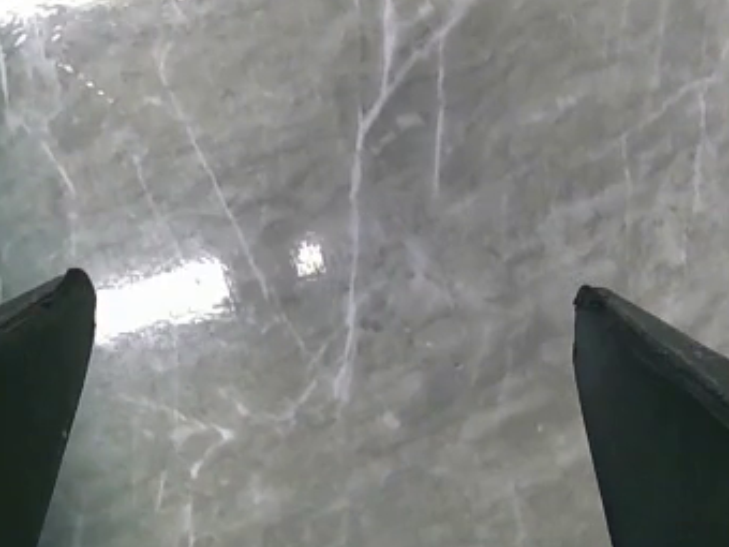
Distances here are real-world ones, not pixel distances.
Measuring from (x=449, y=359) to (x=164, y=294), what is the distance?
11.2 cm

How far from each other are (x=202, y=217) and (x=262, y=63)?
0.06 meters

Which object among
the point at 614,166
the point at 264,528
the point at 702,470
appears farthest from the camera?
the point at 264,528

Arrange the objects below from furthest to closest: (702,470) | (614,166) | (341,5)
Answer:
(614,166) → (341,5) → (702,470)

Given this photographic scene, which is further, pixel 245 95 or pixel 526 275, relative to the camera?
pixel 526 275

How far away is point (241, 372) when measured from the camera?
324 millimetres

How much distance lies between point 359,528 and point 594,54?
209 millimetres

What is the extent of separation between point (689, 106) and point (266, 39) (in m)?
0.16

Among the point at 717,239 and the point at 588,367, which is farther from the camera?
the point at 717,239

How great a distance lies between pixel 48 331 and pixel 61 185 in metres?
0.18

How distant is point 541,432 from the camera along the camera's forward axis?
348 mm

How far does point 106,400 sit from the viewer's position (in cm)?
32.1

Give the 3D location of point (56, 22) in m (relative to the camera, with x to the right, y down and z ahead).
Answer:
(-0.105, -0.086, 0.280)

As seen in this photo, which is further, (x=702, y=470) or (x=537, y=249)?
(x=537, y=249)

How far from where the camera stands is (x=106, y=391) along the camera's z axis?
320 millimetres

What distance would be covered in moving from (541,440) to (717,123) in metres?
0.14

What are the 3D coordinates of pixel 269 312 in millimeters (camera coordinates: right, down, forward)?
(-36, 14, 319)

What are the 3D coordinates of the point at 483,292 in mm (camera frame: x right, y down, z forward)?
(46, 7, 327)

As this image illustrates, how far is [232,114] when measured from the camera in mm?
296

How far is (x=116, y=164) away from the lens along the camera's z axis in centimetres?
29.6

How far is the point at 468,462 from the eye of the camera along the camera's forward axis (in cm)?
34.7

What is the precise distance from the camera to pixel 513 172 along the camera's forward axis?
315 mm

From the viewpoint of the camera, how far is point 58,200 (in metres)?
0.30
